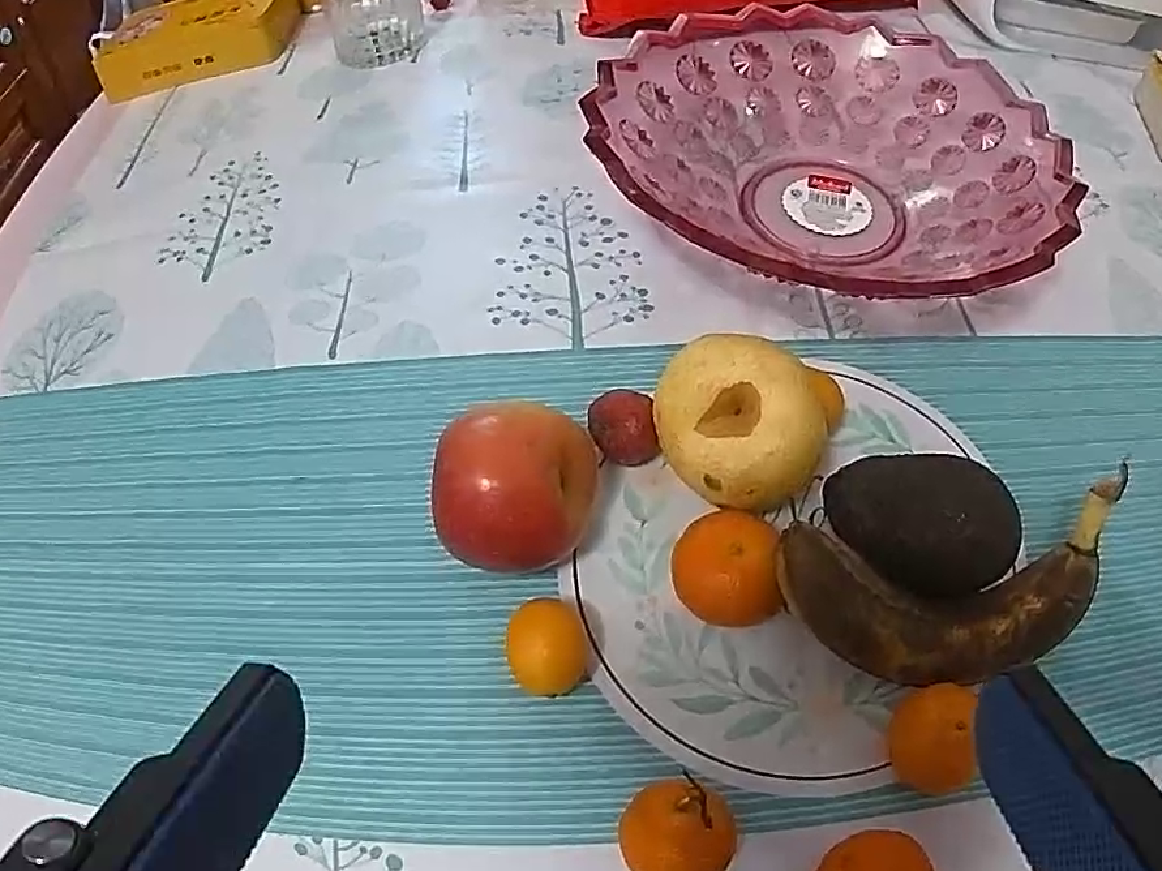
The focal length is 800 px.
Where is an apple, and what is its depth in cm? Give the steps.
Pixel: (514, 485)
Edge pixels: (502, 572), (525, 401)
Size in the image = sqrt((525 - 502)**2 + (572 - 401)**2) = 173 px
Physical size ~ 6.5 cm
Depth = focal length * physical size / size in the image = 800 * 6.5 / 173 = 30.1 cm
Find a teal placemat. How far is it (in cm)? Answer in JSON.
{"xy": [179, 554], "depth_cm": 33.1}
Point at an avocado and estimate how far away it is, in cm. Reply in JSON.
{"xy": [922, 522], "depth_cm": 29.0}
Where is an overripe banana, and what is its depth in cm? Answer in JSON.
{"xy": [935, 606], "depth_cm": 28.2}
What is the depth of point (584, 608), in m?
0.318
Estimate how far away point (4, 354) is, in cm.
40.6
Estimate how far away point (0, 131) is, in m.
1.138
